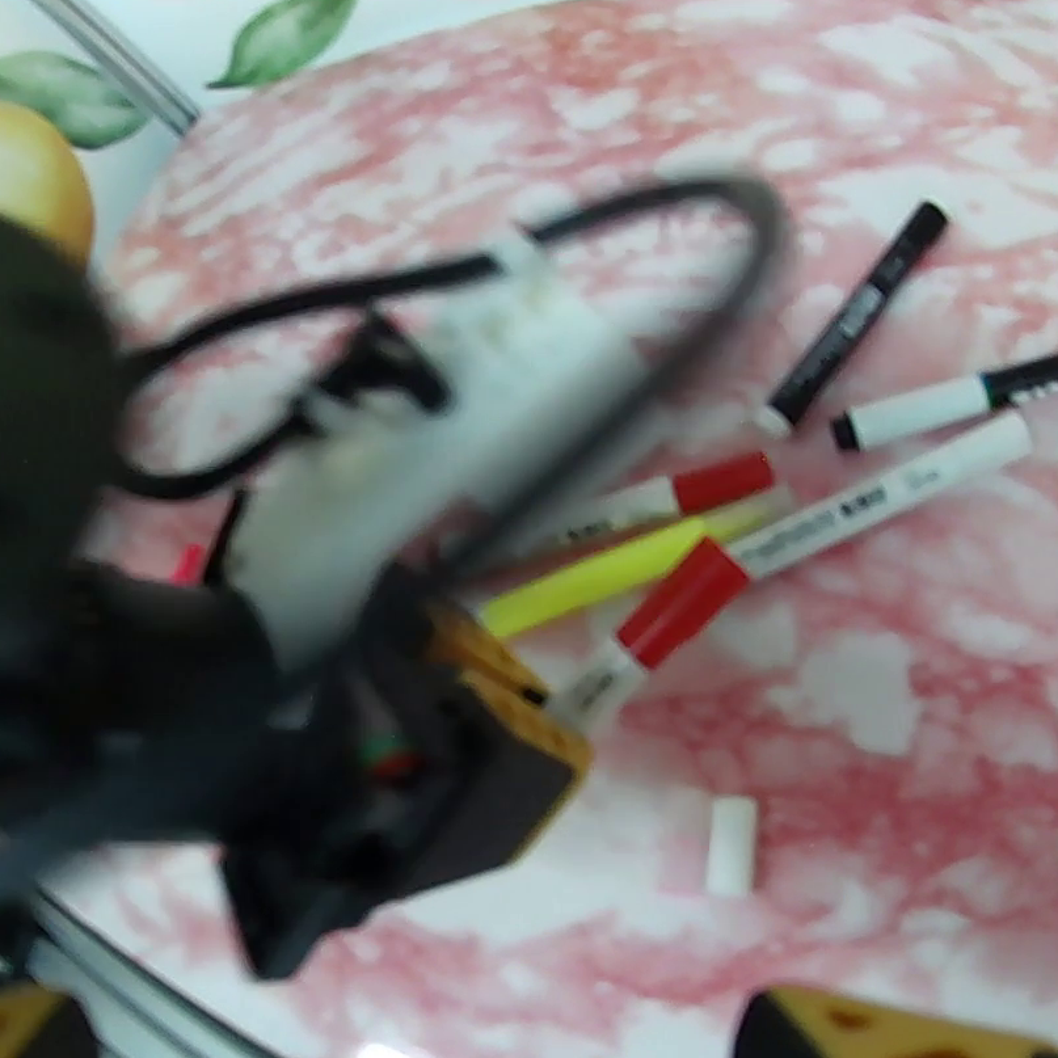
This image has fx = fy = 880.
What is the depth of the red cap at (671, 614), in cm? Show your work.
Physical size ≈ 3.7 cm
Edge pixels: (632, 655), (729, 557)
Size in the image = sqrt((729 - 632)^2 + (655 - 557)^2) = 138 px
Distance from the camera = focal length * physical size / size in the image = 880 * 3.7 / 138 = 23.6 cm
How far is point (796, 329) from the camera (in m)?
0.327
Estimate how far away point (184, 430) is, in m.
0.530
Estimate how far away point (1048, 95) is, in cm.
28.5
